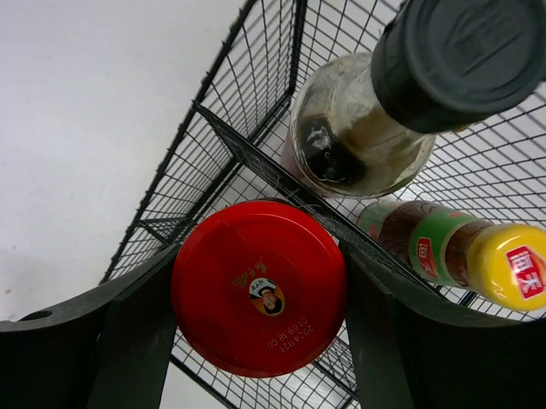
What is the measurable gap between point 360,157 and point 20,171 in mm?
371

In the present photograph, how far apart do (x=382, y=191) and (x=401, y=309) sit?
3.27 inches

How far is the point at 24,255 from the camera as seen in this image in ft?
1.153

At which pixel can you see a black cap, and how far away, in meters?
(461, 55), 0.065 meters

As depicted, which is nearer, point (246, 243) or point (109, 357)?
point (109, 357)

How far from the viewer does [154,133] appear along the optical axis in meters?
0.352

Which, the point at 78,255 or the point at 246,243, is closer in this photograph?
the point at 246,243

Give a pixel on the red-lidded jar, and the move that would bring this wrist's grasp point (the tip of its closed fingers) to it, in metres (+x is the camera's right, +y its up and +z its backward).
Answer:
[258, 285], offset (-0.001, -0.008, 0.031)

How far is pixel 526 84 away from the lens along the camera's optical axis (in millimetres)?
65

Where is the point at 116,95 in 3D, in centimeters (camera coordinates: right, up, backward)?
(-16.7, 11.8, -35.3)

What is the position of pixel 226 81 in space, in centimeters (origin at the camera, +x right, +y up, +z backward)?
(-5.0, 13.2, -35.2)

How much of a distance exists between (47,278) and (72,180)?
0.107m

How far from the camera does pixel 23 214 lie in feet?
1.155

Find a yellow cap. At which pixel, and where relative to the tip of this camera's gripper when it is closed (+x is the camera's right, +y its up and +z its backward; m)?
(508, 267), offset (0.091, -0.003, 0.027)

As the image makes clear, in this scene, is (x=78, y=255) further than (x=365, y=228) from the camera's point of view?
Yes

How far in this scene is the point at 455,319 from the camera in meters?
0.065

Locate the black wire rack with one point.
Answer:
(248, 145)

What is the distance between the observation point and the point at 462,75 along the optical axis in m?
0.066

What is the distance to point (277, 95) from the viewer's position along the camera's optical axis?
0.347 metres

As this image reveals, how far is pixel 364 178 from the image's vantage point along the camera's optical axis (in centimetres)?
14.7

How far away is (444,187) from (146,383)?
33.8cm
